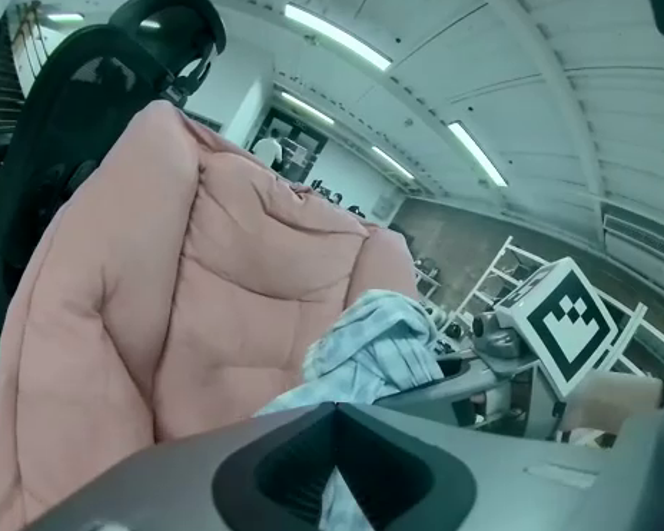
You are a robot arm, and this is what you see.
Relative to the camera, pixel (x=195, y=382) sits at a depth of 10.7 in.
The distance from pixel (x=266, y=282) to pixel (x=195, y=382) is 8.4 in.
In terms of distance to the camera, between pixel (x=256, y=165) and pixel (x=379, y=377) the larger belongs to pixel (x=256, y=165).
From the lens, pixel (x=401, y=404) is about 4.8 in away.
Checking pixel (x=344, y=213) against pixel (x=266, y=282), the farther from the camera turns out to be pixel (x=344, y=213).
